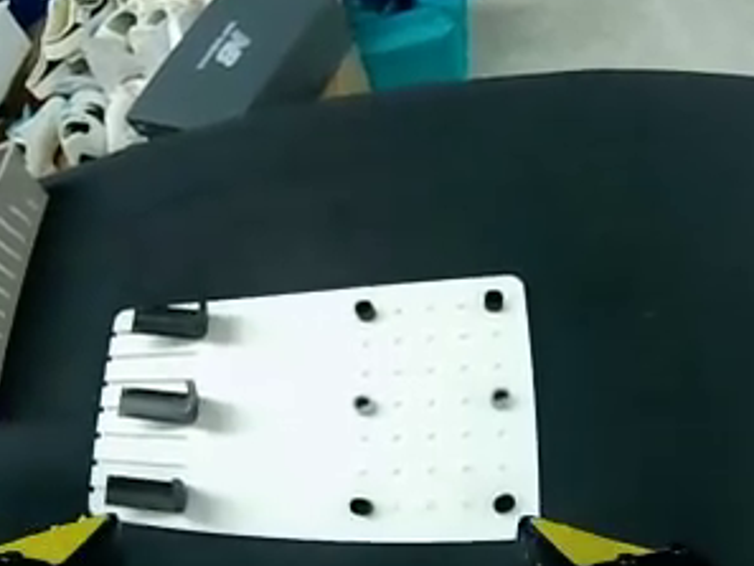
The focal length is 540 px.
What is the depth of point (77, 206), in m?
0.484
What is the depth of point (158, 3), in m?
0.872
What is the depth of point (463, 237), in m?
0.348
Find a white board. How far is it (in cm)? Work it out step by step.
Location: (285, 445)
Endpoints: (307, 296), (315, 540)
Size in the image = √((315 − 307)² + (540 − 296)²) = 244 px
Actual size ≈ 15.6 cm
Distance = focal length × actual size / size in the image = 540 × 15.6 / 244 = 34.5 cm
